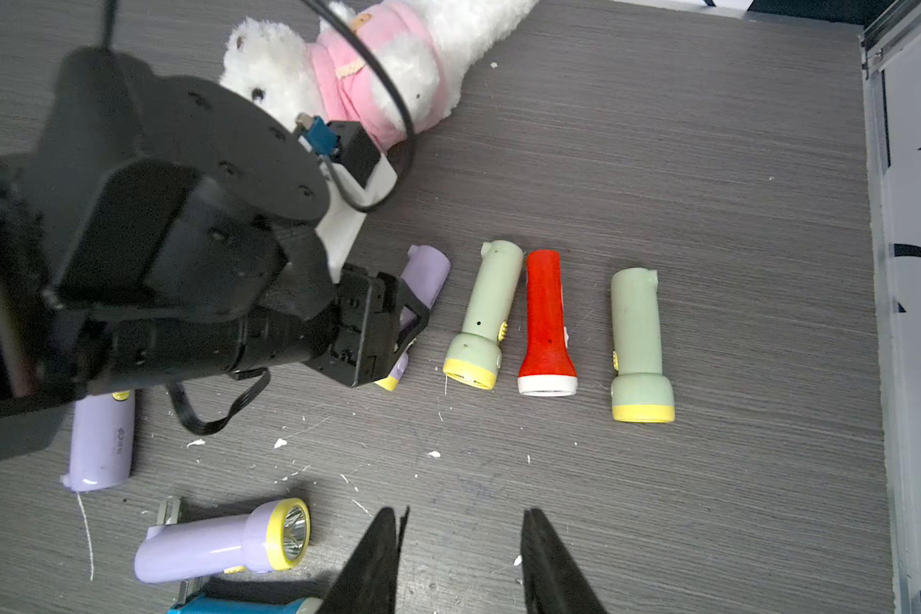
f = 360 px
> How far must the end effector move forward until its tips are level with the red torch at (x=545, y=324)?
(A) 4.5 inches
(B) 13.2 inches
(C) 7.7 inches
(C)
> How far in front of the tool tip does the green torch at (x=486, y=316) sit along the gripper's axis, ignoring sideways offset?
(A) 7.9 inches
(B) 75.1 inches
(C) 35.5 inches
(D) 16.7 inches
(A)
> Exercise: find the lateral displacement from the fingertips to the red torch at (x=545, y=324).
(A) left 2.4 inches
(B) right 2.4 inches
(B)
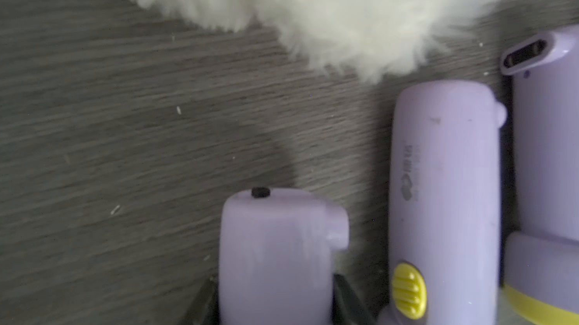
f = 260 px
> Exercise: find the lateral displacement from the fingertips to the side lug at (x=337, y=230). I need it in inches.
right 0.8 inches
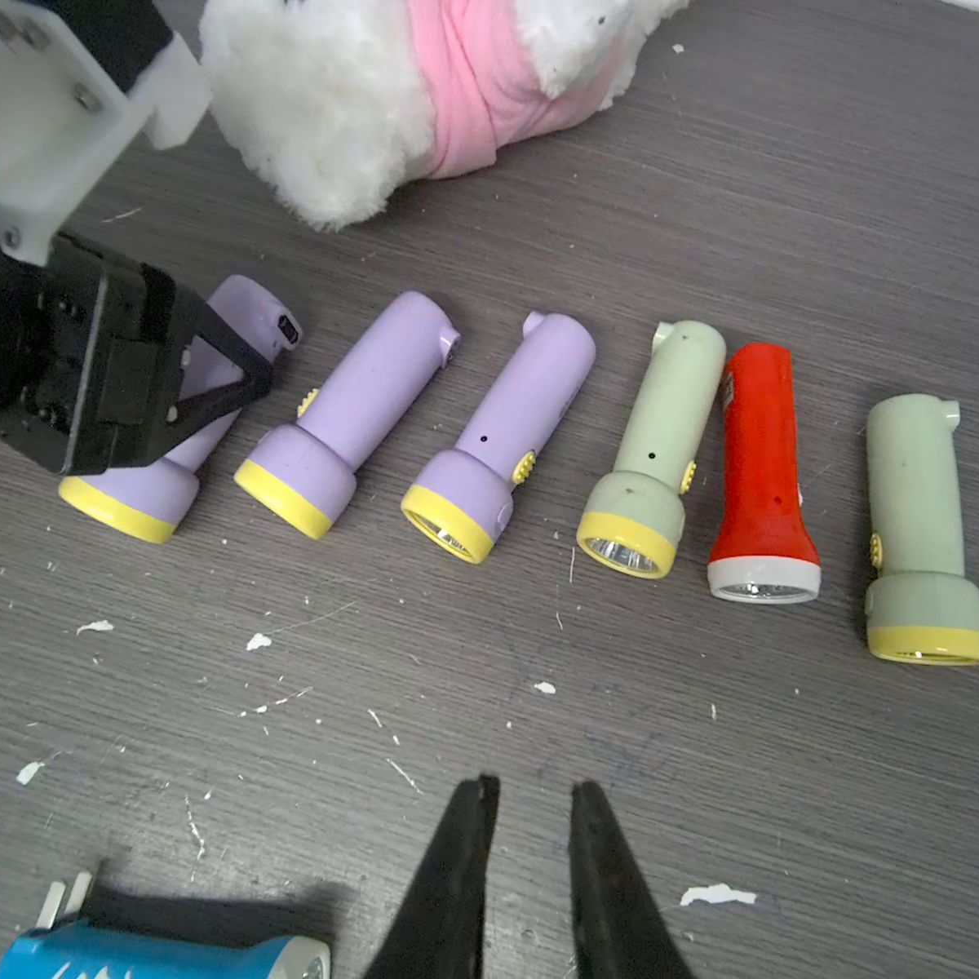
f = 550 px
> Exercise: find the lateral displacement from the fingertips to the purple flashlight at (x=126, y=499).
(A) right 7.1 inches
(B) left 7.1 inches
(B)
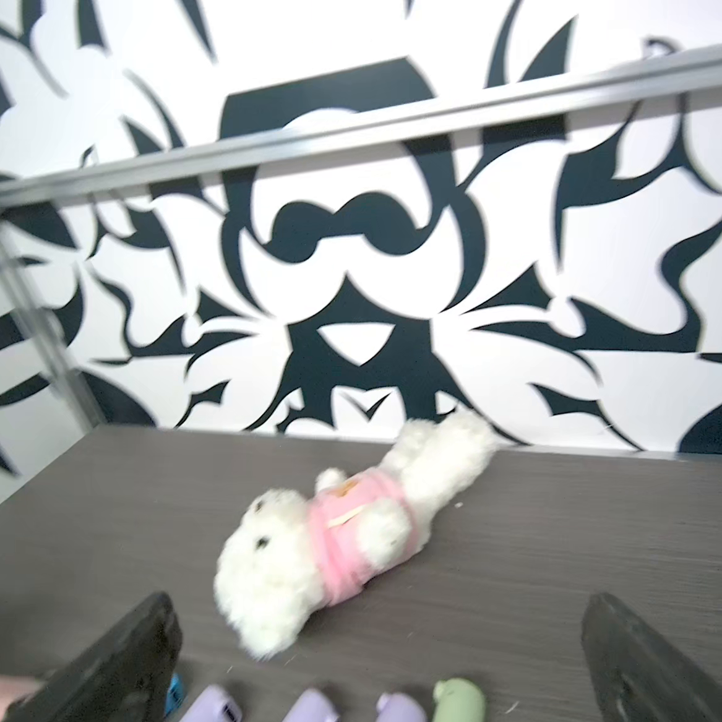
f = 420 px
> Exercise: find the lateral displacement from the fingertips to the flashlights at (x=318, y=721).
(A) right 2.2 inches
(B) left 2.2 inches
(B)
